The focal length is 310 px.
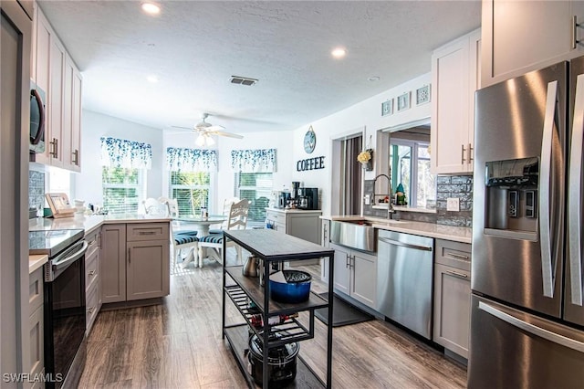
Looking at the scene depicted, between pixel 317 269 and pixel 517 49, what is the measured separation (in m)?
3.84

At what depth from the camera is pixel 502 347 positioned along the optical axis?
1.50m

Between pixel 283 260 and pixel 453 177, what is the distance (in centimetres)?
198

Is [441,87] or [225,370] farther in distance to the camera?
[441,87]

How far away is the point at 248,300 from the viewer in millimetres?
2316

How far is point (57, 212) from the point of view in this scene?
2.97 metres

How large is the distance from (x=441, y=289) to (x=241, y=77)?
2803mm

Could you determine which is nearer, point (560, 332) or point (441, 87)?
point (560, 332)

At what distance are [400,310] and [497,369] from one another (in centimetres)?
115

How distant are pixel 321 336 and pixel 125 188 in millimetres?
4781

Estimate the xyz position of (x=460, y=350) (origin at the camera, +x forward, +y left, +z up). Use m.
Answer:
(2.15, -1.16, -1.07)

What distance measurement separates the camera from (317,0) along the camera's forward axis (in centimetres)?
202

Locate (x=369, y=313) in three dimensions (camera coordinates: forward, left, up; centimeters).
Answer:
(312, -77, -119)

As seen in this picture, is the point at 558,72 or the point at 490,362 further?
the point at 490,362

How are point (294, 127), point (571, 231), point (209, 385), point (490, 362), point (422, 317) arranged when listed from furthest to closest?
1. point (294, 127)
2. point (422, 317)
3. point (209, 385)
4. point (490, 362)
5. point (571, 231)

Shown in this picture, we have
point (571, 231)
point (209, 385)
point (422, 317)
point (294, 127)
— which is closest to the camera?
point (571, 231)

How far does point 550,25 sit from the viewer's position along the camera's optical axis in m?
1.43

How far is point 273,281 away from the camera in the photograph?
181 centimetres

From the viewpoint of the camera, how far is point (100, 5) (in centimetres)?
212

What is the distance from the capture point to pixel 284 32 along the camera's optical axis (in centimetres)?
243

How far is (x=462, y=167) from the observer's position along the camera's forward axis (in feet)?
8.16

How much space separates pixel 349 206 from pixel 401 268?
7.82ft

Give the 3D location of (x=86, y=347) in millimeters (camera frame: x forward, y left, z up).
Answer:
(2199, 1454, -1080)
